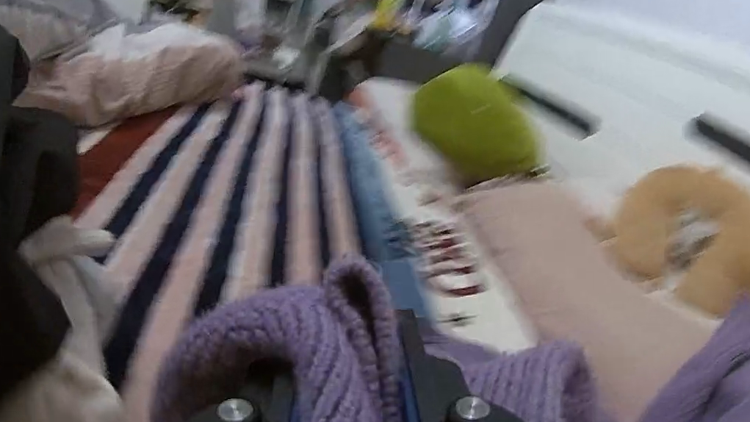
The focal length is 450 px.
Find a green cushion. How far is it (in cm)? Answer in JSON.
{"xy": [466, 112], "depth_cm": 100.4}
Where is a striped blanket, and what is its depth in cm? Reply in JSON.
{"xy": [221, 202], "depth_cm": 66.3}
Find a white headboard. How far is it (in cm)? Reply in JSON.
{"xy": [633, 95], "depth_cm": 96.9}
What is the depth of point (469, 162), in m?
0.996
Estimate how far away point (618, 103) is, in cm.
101.4
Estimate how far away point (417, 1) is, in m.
2.219
